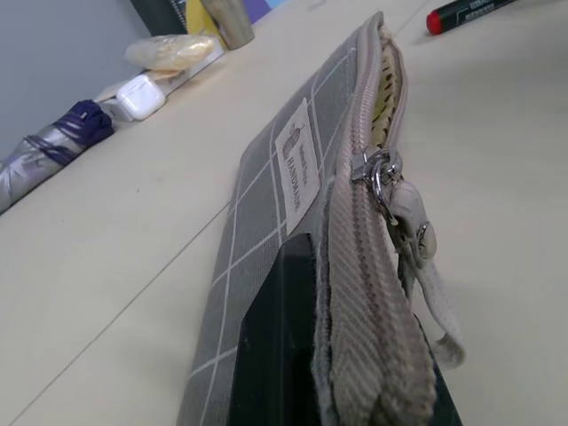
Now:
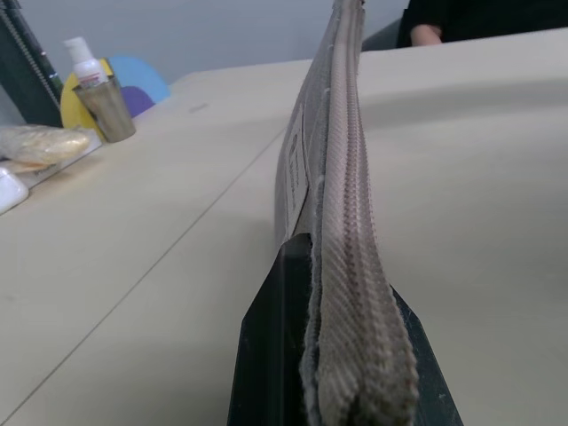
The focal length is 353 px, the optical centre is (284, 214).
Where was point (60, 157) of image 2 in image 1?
[190, 61]
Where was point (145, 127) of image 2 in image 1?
[263, 33]
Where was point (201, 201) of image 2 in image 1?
hidden
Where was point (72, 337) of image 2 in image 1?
[210, 208]
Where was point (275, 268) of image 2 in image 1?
on the gripper
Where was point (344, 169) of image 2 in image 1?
moved
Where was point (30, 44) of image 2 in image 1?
out of view
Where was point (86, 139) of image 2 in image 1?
[211, 42]
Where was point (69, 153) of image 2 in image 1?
[197, 57]
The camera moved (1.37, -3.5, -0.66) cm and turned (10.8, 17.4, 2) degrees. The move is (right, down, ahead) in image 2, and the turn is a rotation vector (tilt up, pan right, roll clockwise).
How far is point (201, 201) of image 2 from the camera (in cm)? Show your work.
Match in image 1: hidden, so can't triangulate
Depth ~ 31.7 cm
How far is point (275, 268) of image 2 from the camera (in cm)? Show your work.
Match in image 1: it moves with the camera, so can't triangulate
Depth ~ 7.4 cm
